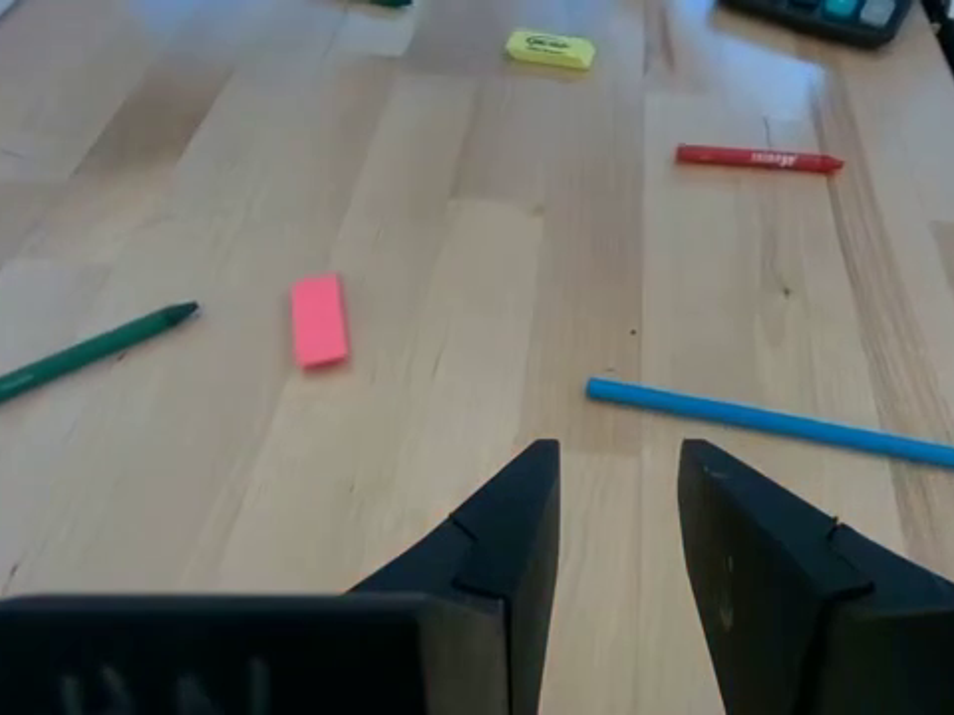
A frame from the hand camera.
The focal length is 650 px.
> To carry something from the green crayon seen at <74, 358> over to the pink eraser seen at <320, 320>, which direction in the camera image does the arm travel, right or left?
A: right
B: left
A
> Suppose the pink eraser seen at <320, 320> is rotated so it points at the green crayon seen at <74, 358>. Does it then point left or right in the camera's view?
A: right
B: left
B
> Would the blue pencil seen at <795, 429> be right of centre in a horizontally flipped copy of this image?
A: yes
B: no
B
